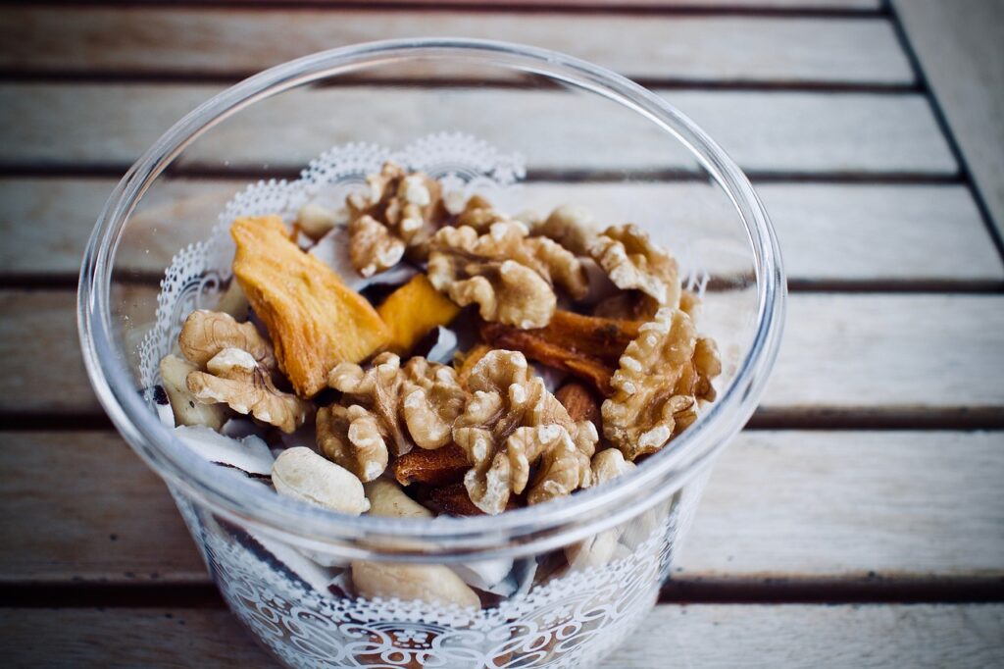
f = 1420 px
Estimate depth: the dried fruit piece at pixel 302,304. [centimetres] A rough figure will do. Answer in JSON.
Answer: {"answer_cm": 24}
is the nut pile at pixel 442,360 nearer to camera compared to the spot at 57,174
Answer in JSON.
Answer: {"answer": true}
Is the spot at 207,197 at a shallower depth than the coconut flake at pixel 227,449? Answer in JSON.
Answer: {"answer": false}
